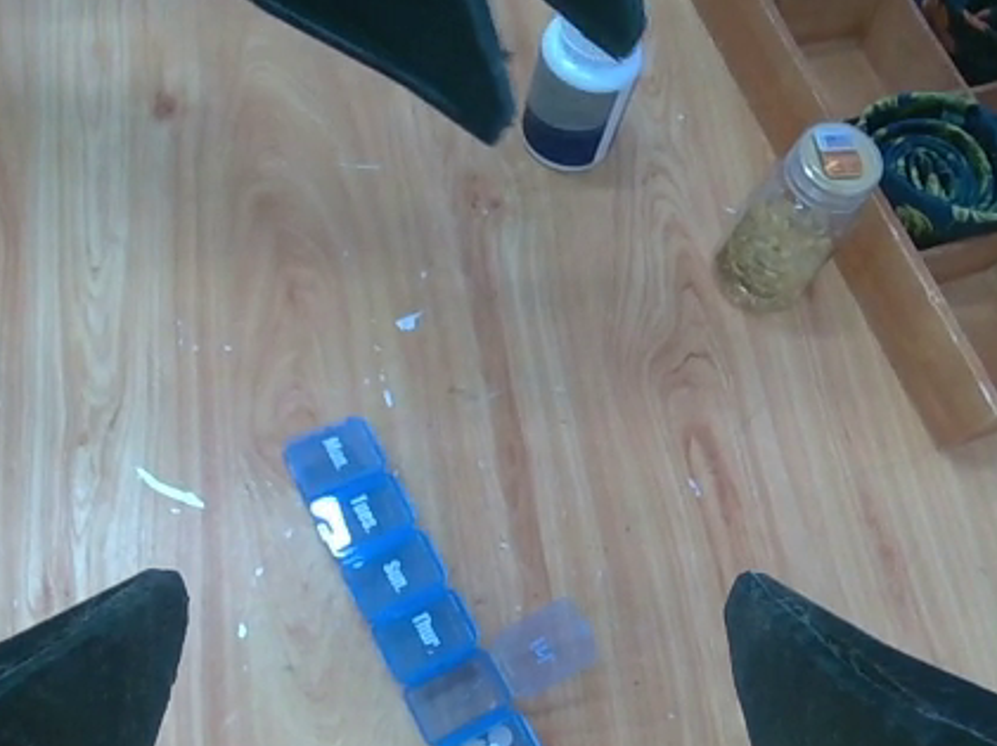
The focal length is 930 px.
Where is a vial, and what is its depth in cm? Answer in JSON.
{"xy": [581, 86], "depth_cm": 43.7}
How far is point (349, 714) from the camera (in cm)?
38.4
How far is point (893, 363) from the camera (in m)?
0.479
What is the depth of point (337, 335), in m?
0.442
